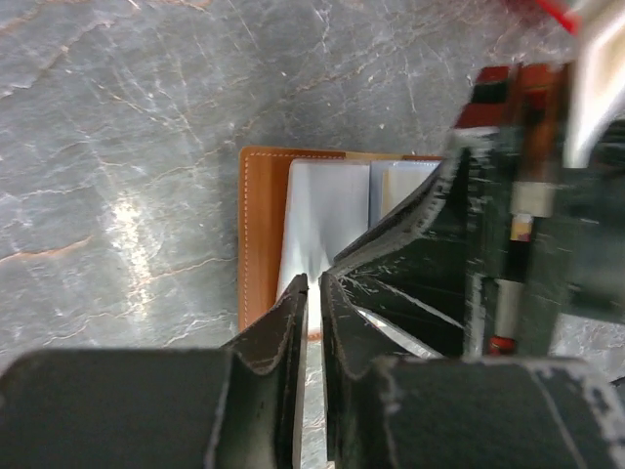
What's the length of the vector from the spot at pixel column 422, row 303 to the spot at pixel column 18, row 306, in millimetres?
Around 192 millimetres, point to point.
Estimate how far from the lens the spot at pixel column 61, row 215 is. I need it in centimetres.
18.5 centimetres.
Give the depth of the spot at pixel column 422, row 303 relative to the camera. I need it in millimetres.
153 millimetres, roughly.
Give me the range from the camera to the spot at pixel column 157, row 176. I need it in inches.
7.7 inches or so.
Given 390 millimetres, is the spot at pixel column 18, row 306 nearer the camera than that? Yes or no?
yes
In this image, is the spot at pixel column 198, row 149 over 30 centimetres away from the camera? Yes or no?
no
